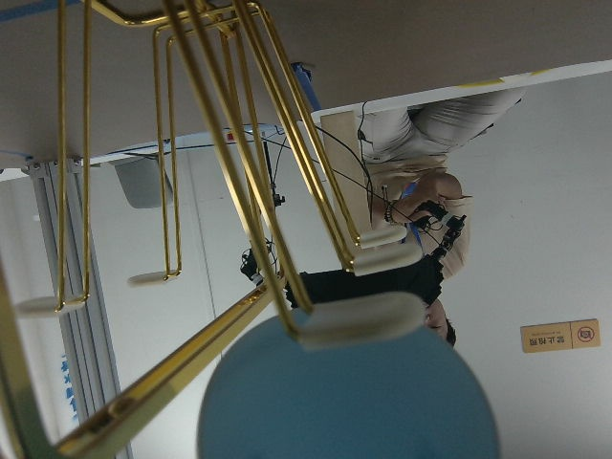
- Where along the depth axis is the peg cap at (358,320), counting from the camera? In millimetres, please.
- roughly 95 millimetres
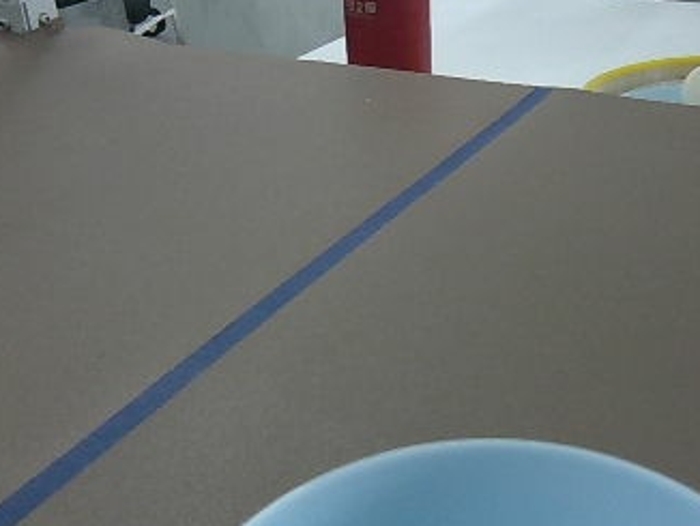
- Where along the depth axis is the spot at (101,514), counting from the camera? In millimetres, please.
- roughly 271 millimetres
